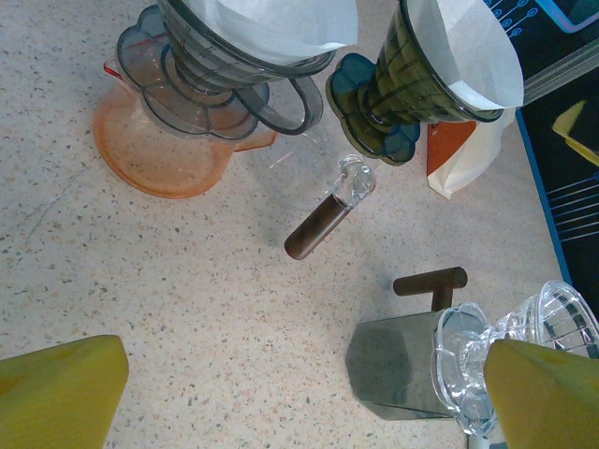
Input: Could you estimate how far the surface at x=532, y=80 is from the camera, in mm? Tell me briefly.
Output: About 842 mm.
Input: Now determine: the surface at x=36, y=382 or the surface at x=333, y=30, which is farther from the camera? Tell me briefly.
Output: The surface at x=333, y=30 is deeper.
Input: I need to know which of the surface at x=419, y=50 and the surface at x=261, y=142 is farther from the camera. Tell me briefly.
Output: the surface at x=261, y=142
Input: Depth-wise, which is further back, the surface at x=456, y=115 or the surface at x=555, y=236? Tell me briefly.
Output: The surface at x=555, y=236, I'd say.
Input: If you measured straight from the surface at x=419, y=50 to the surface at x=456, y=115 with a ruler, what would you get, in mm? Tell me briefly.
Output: approx 47 mm
